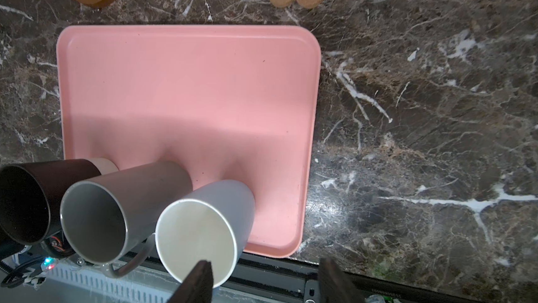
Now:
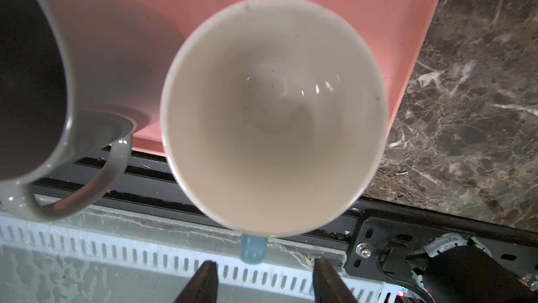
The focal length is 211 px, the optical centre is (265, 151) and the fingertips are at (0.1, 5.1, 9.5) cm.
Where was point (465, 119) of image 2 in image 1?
[362, 207]
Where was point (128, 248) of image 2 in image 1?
[158, 296]
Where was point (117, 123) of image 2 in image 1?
[150, 228]
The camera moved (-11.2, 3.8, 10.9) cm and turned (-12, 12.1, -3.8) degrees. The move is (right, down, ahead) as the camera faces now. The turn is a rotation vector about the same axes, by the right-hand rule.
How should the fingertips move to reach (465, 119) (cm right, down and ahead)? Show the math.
In image 1: (362, 207)
Lens distortion: small
Without the rotation = (362, 207) rotated by (12, -12.1, 3.8) degrees = (308, 164)
Disparity in x = 308 - 465 = -157 px
Pixels from centre = 308 - 265 = 43 px
Depth = (focal length * move right - pixels from centre * move ahead) / disparity = (211 * (-11.2) - 43 * 10.9) / (-157) = (-2363.2 - 468.7) / (-157) = -2831.9 / (-157) = 18.0 cm
Right of the camera ≈ 17.1 cm
Down from the camera ≈ -2.5 cm
Offset = (right, down, depth) - fingertips = (17.1, -2.5, 18.0) - (0.1, 5.1, 9.5) = (17.0, -7.6, 8.5) cm
If I closed now, would that point be between the fingertips? no
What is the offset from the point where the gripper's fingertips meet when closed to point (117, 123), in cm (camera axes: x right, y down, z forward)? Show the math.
In image 1: (150, 228)
Lens distortion: small, but non-square pixels can throw off triangulation
Depth by eye ≈ 9.3 cm
Right of the camera = (x - centre x) * depth / focal length = (117 - 265) * 9.3 / 211 = -6.5 cm
Down from the camera = (y - centre y) * depth / focal length = (123 - 151) * 9.3 / 211 = -1.2 cm
Offset = (right, down, depth) - fingertips = (-6.5, -1.2, 9.3) - (0.1, 5.1, 9.5) = (-6.6, -6.3, -0.2) cm
If I closed now, would that point be between the fingertips? no
